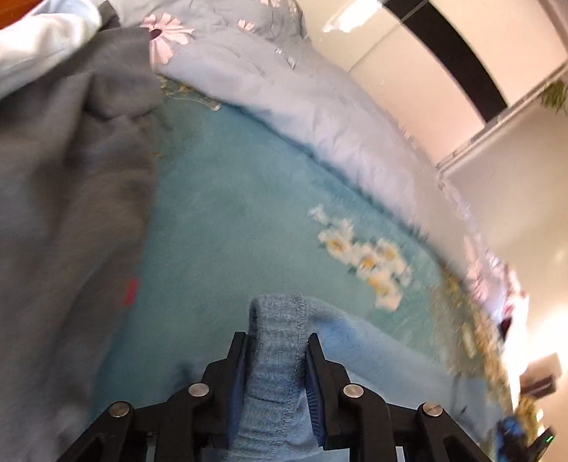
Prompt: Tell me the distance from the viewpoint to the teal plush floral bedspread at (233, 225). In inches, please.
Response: 10.3 inches.

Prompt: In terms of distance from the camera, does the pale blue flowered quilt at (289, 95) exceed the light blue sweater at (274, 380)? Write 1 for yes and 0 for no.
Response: 1

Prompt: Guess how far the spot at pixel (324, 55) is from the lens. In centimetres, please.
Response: 136.3 centimetres.

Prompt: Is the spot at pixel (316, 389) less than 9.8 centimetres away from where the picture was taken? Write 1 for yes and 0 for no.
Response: 1

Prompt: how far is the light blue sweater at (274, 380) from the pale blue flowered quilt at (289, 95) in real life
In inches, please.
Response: 17.0 inches.

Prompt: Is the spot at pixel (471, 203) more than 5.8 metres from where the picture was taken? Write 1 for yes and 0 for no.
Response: 0

